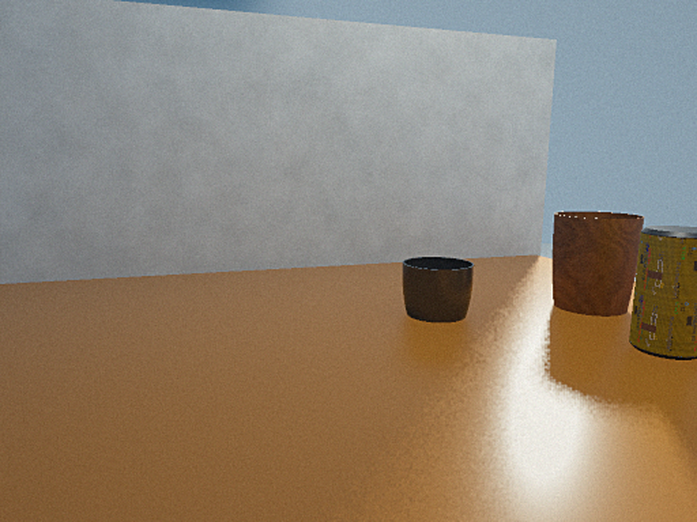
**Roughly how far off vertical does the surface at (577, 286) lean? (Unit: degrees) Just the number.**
5

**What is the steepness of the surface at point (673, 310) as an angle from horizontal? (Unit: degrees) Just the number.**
90

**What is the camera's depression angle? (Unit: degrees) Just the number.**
11

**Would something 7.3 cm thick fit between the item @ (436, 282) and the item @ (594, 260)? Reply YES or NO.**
YES

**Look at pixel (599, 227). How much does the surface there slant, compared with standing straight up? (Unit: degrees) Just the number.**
0

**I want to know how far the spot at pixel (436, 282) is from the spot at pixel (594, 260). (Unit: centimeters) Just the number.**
19.7

